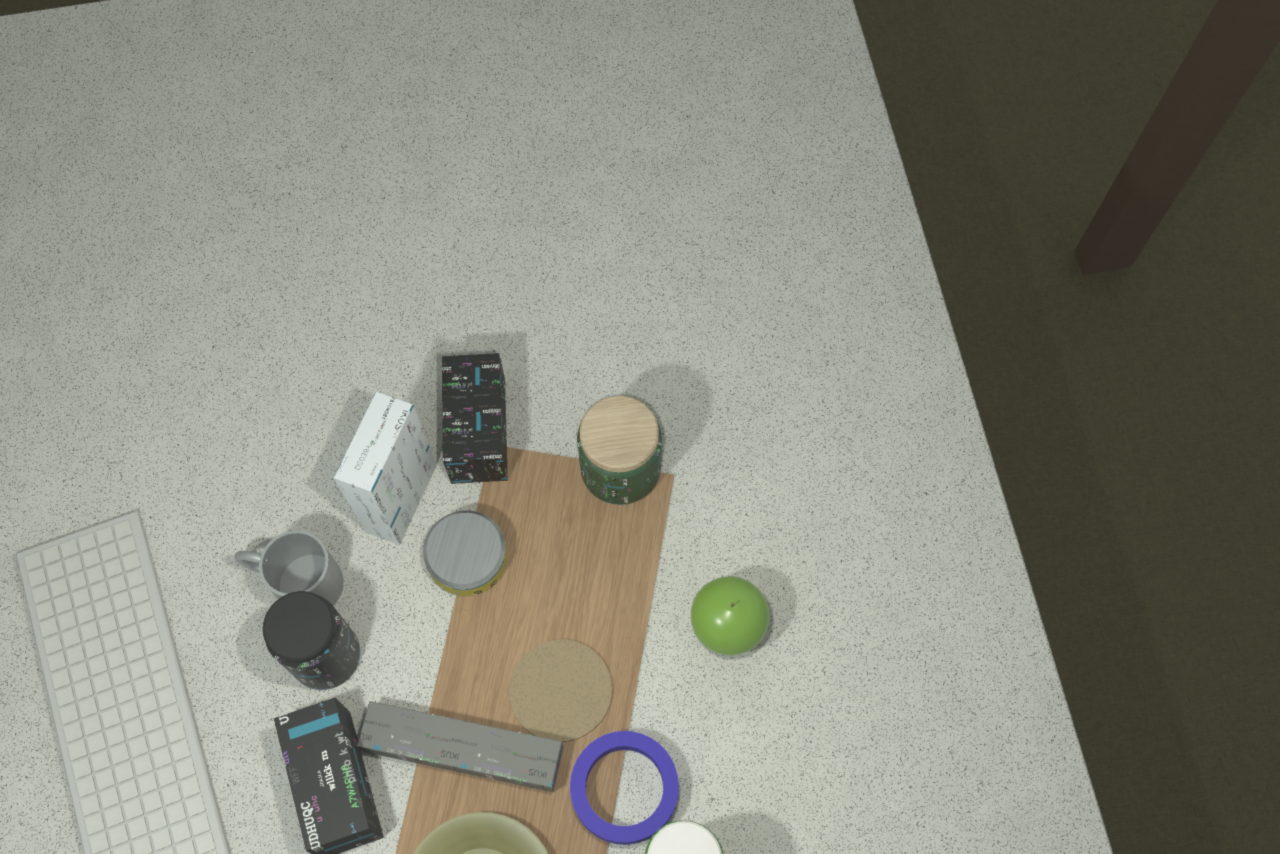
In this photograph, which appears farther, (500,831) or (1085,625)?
(1085,625)

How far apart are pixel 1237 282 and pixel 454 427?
5.402ft

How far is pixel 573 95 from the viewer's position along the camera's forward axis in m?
1.684

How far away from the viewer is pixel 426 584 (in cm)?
144.7

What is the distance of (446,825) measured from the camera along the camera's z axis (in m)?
1.333

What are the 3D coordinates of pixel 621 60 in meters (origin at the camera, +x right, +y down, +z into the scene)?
(-0.023, -0.452, 1.704)

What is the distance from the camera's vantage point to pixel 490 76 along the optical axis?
5.561 feet

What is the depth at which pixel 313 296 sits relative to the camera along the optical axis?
1578mm

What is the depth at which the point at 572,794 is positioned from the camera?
133.8 centimetres

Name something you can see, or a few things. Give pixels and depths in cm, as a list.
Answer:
- keyboard (119,694): 138.6 cm

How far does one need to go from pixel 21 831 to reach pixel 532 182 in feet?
2.896

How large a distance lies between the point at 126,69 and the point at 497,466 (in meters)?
0.727

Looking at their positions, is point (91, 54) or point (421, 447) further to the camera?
point (91, 54)

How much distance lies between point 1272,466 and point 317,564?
166.0 cm

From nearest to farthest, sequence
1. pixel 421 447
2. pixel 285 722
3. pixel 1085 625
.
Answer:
1. pixel 285 722
2. pixel 421 447
3. pixel 1085 625

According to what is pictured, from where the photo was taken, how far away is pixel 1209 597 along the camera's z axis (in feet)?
7.360

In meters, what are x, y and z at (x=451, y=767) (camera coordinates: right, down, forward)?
(-0.184, 0.332, 1.346)

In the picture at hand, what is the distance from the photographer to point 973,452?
4.930ft
